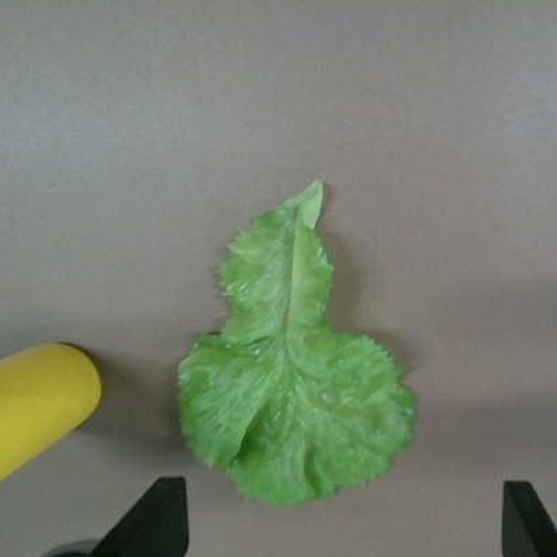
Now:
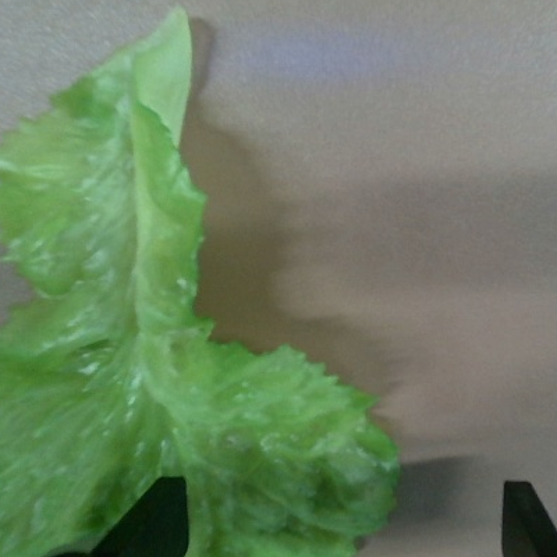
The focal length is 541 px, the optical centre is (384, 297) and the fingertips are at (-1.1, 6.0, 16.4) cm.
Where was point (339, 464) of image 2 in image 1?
[382, 409]
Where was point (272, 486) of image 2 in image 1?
[346, 419]
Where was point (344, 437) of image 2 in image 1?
[385, 394]
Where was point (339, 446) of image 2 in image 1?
[382, 398]
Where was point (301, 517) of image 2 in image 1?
[360, 439]
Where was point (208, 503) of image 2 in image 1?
[310, 429]
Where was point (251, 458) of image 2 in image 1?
[336, 403]
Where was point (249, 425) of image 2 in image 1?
[337, 382]
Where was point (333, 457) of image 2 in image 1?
[379, 404]
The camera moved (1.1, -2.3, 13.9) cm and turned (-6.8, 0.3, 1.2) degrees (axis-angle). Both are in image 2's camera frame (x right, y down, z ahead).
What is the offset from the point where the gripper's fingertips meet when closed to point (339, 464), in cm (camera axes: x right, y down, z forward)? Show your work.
Same point in image 1: (382, 409)
Lens distortion: small
With the camera's turn undone = (382, 409) rotated by (6.8, -0.3, -1.2) degrees = (381, 343)
Disparity in y = 343 - 464 = -121 px
Pixels from centre = 343 - 297 = 46 px
Depth = (focal length * move down - pixels from centre * move ahead) / disparity = (541 * (-2.3) - 46 * 13.9) / (-121) = (-1244.3 - 639.4) / (-121) = -1883.7 / (-121) = 15.6 cm
Right of the camera = (x - centre x) * depth / focal length = (339 - 384) * 15.6 / 541 = -1.3 cm
Down from the camera = (y - centre y) * depth / focal length = (464 - 297) * 15.6 / 541 = 4.8 cm
From the fingertips = (right, down, depth) - fingertips = (-1.3, 4.8, 15.6) - (-1.1, 6.0, 16.4) = (-0.2, -1.2, -0.8) cm
Between the fingers? maybe
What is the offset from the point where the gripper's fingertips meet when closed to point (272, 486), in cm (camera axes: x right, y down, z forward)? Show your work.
Same point in image 1: (346, 419)
Lens distortion: small
With the camera's turn undone = (346, 419) rotated by (6.8, -0.3, -1.2) degrees = (346, 354)
Disparity in y = 354 - 486 = -132 px
Pixels from centre = 354 - 297 = 57 px
Depth = (focal length * move down - pixels from centre * move ahead) / disparity = (541 * (-2.3) - 57 * 13.9) / (-132) = (-1244.3 - 792.3) / (-132) = -2036.6 / (-132) = 15.4 cm
Right of the camera = (x - centre x) * depth / focal length = (272 - 384) * 15.4 / 541 = -3.2 cm
Down from the camera = (y - centre y) * depth / focal length = (486 - 297) * 15.4 / 541 = 5.4 cm
From the fingertips = (right, down, depth) - fingertips = (-3.2, 5.4, 15.4) - (-1.1, 6.0, 16.4) = (-2.1, -0.6, -1.0) cm
Between the fingers? maybe
